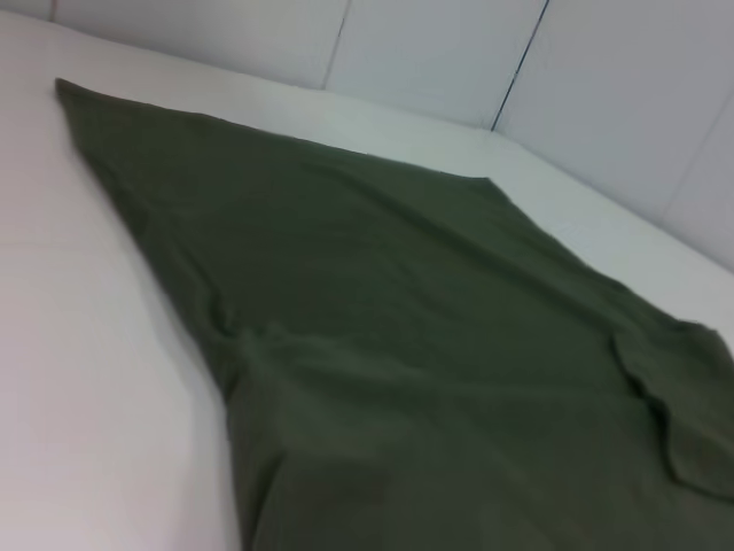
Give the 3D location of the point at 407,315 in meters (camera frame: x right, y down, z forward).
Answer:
(0.034, 0.024, 0.488)

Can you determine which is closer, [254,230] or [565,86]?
[254,230]

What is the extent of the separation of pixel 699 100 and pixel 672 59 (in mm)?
83

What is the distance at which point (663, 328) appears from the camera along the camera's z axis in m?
0.619

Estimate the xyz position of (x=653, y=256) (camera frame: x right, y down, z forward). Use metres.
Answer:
(0.373, -0.030, 0.895)

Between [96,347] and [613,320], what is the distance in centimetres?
42.2

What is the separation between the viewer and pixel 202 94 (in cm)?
83.4

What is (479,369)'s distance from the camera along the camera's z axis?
450mm

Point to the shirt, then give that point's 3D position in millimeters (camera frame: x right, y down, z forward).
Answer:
(401, 346), at (27, 42, 443)

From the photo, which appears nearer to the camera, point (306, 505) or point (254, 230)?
point (306, 505)

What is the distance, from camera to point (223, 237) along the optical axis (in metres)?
0.500

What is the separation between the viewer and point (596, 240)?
0.874 m

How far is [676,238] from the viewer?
3.453ft

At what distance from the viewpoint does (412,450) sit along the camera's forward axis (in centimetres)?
34.1

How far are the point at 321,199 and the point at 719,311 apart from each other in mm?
461

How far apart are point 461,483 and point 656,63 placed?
3.154 ft

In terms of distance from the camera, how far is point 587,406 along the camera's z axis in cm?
45.0

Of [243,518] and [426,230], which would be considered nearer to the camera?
[243,518]
